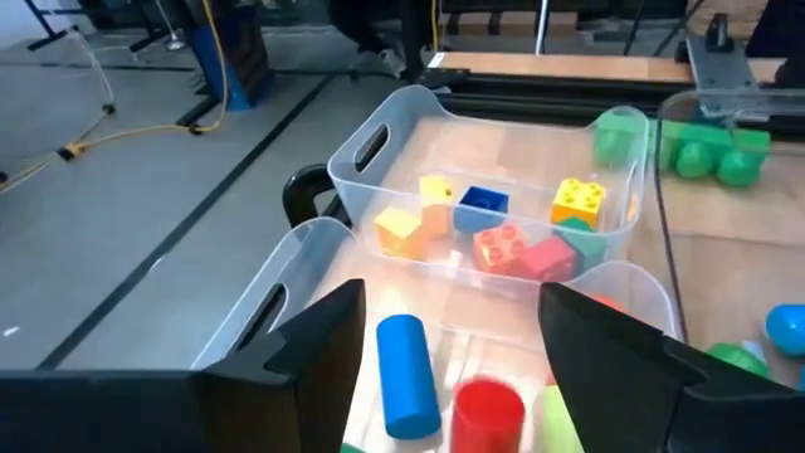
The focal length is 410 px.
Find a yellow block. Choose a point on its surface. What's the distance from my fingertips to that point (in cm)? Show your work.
Where the fingertips would meet: pixel (444, 302), depth: about 11.0 cm
Yellow block: pixel (580, 195), depth: about 31.3 cm
Forward = object depth - fingertip depth = 31.3 - 11.0 = 20.3 cm
Right of the fingertips: about 12.4 cm
Down from the fingertips: about -4.6 cm
Straight-line distance = sqrt(forward^2 + right^2 + down^2) = sqrt(20.3^2 + 12.4^2 + (-4.6)^2) = 24.2 cm
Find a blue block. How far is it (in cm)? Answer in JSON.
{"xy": [411, 415], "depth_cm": 20.6}
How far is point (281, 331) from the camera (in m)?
0.075
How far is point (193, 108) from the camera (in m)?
2.532
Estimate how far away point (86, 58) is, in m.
3.445
